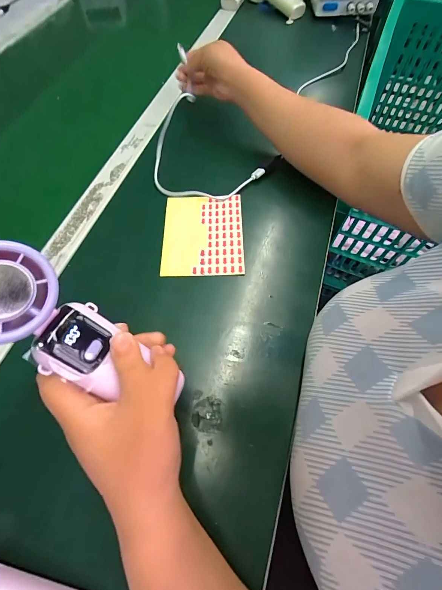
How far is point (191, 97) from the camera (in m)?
0.382
